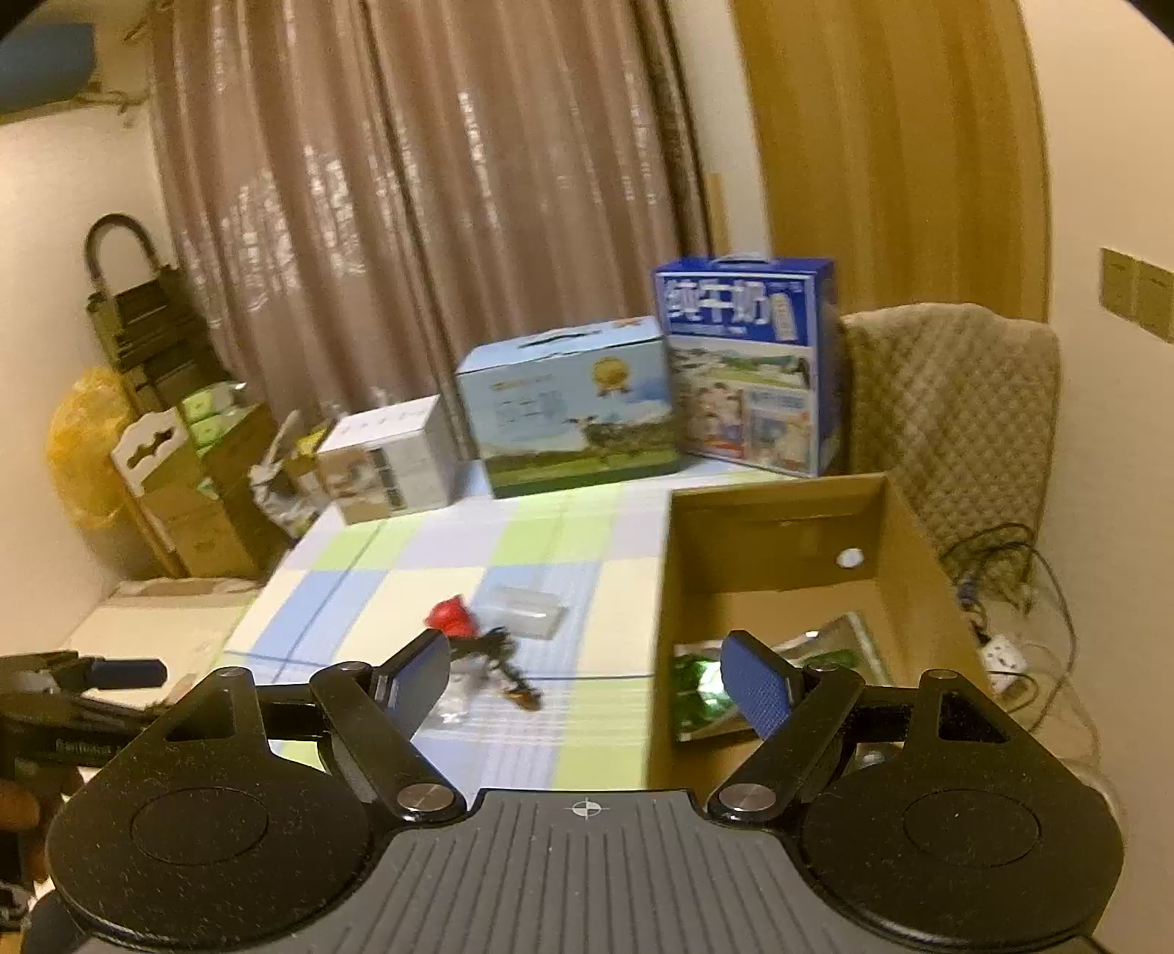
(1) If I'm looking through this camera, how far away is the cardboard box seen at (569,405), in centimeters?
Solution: 71.8cm.
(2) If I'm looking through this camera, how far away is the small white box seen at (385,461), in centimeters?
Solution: 76.3cm.
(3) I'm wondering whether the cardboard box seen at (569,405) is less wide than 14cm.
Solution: No.
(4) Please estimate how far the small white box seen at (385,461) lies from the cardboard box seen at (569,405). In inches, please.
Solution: 11.1in.
